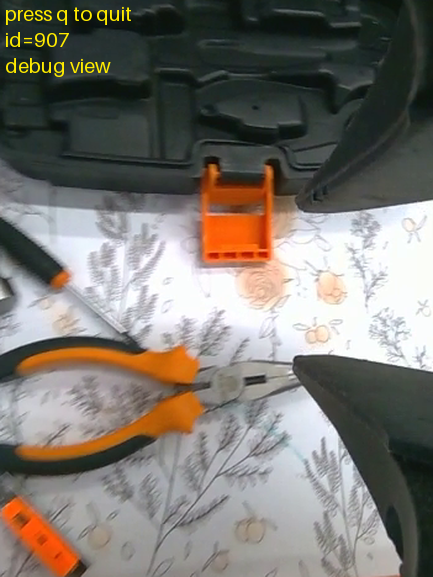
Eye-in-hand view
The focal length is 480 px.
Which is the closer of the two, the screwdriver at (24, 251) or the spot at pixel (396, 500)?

The spot at pixel (396, 500)

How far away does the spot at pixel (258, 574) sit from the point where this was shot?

Roughly 21.8 cm

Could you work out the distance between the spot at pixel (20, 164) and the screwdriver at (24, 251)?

Roughly 4.0 cm

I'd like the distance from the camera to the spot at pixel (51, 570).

Roughly 20.8 cm

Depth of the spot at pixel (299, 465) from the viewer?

Roughly 23.3 cm

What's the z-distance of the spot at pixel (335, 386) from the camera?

Roughly 11.0 cm

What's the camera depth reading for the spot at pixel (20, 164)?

Roughly 22.3 cm

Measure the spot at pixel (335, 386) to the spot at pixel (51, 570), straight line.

Roughly 16.8 cm

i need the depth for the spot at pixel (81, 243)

Roughly 24.6 cm

